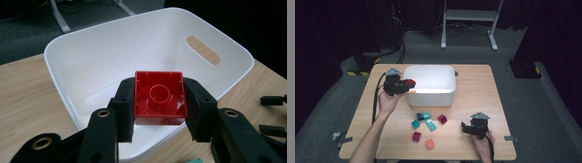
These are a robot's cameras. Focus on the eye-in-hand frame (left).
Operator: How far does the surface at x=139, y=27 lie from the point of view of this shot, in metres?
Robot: Approximately 0.268 m.
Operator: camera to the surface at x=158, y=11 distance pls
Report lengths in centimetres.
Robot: It's 26.9 cm away.
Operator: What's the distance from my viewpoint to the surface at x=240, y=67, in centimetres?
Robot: The surface at x=240, y=67 sits about 23.4 cm away.
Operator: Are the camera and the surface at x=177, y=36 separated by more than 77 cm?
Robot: no
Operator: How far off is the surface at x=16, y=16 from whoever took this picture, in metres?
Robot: 1.415 m, roughly.
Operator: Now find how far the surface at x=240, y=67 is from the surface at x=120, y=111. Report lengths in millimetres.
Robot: The distance is about 235 mm.
